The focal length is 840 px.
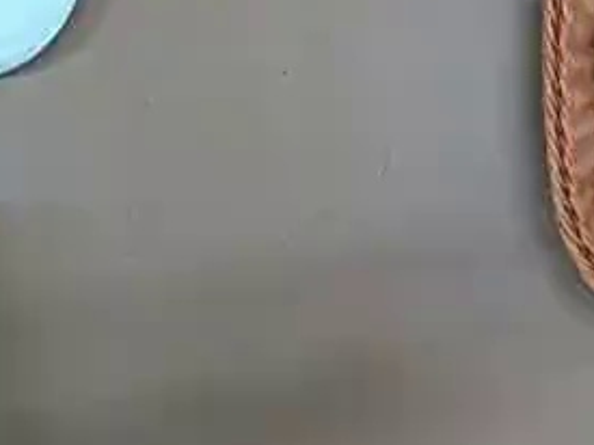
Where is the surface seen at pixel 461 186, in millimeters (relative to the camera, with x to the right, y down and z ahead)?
(118, -26, 591)

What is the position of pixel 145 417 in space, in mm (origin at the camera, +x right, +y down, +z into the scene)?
(-111, 148, 654)

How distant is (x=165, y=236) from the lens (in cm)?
63.6

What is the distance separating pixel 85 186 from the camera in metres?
0.64

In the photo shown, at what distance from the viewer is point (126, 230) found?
64.2 cm

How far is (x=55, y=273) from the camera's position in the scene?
0.66m

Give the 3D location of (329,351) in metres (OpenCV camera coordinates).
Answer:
(0.025, 0.095, 0.622)

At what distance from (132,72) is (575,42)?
313 millimetres

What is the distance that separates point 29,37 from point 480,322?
0.38 meters

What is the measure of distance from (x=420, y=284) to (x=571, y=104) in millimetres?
171

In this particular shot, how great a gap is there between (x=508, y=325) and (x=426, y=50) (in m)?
0.21

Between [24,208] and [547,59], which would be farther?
[24,208]

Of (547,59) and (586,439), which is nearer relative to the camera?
(547,59)

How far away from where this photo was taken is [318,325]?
2.038 feet

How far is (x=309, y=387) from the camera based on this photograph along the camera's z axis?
627 millimetres

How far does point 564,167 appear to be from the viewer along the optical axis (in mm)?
514

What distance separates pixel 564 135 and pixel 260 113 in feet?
0.72

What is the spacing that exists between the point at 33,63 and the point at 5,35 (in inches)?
1.06

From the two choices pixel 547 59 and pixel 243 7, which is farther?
pixel 243 7

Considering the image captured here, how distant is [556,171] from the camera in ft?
1.70

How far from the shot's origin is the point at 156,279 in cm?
64.1
